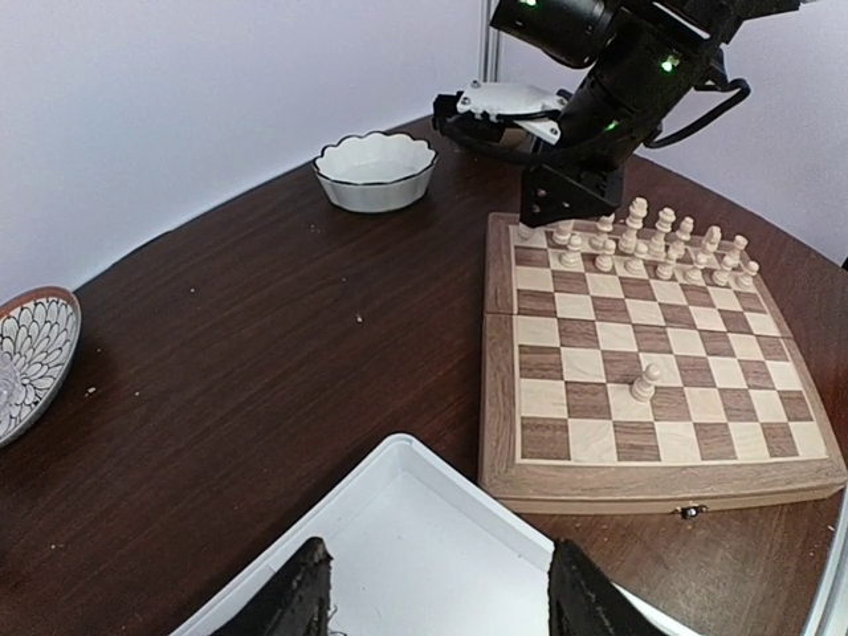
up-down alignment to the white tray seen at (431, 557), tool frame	Down: 5.0 inches
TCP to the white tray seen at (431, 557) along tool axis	3.8 inches
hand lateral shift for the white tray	Left: 0.2 inches
